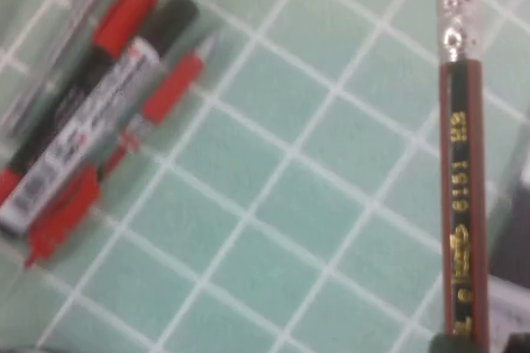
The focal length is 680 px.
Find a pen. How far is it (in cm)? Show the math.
Location: (61, 219)
Edge pixels: (29, 255), (215, 46)
Span in the image = sqrt((215 - 29)^2 + (255 - 46)^2) = 280 px
Real span: about 15.0 cm
Depth = focal length * real span / span in the image = 680 * 15.0 / 280 = 36.4 cm
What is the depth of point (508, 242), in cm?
34.7
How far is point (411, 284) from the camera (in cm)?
35.3
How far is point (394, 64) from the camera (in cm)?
37.1
